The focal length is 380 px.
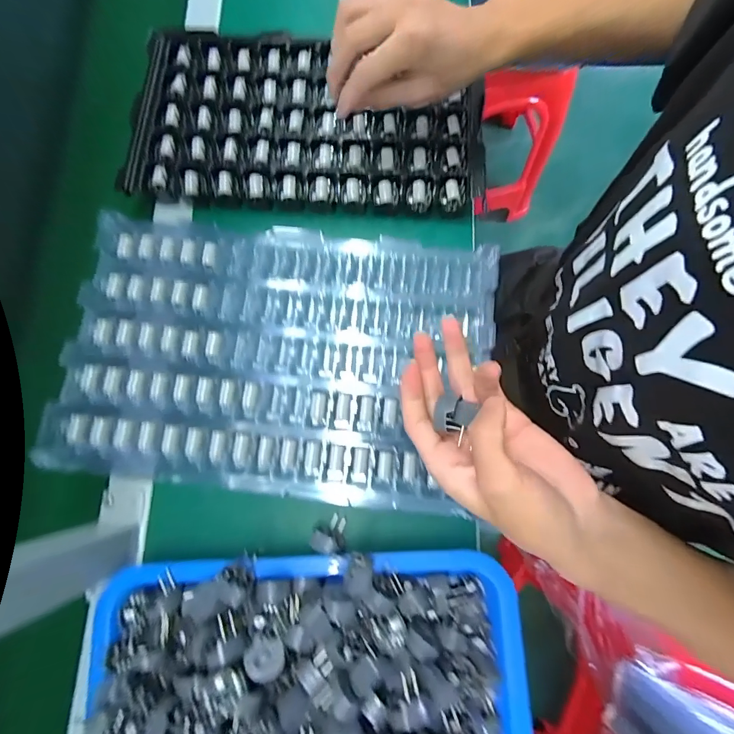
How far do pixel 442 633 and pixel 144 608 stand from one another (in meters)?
0.234

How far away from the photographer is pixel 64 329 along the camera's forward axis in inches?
44.11

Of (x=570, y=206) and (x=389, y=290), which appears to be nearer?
(x=389, y=290)

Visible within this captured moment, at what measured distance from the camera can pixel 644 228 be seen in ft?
0.661

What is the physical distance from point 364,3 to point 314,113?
121mm

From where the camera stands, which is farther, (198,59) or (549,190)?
(549,190)

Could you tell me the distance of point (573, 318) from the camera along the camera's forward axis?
266 millimetres

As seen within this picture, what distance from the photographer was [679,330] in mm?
179

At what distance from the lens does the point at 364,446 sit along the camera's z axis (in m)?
0.315

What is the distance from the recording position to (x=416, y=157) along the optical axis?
1.261 feet

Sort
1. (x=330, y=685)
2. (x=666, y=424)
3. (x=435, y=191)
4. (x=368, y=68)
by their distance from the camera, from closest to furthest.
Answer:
(x=666, y=424)
(x=330, y=685)
(x=368, y=68)
(x=435, y=191)

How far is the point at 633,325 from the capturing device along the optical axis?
8.24 inches

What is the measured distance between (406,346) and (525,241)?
3.957 ft

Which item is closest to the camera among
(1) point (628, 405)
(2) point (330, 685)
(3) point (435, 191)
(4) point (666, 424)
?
(4) point (666, 424)

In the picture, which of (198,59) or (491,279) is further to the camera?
(198,59)

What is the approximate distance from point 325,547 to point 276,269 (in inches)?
9.78

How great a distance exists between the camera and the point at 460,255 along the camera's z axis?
0.344 meters

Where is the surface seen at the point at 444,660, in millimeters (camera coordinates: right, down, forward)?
(58, 221, 286)

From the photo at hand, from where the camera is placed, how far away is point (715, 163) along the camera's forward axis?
6.58 inches

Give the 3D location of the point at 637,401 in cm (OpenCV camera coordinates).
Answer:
(14.9, 1.9, 20.9)

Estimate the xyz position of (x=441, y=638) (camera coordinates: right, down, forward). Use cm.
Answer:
(5.9, 21.5, 30.1)

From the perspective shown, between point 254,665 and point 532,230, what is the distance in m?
1.413

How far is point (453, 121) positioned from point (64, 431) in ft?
1.518
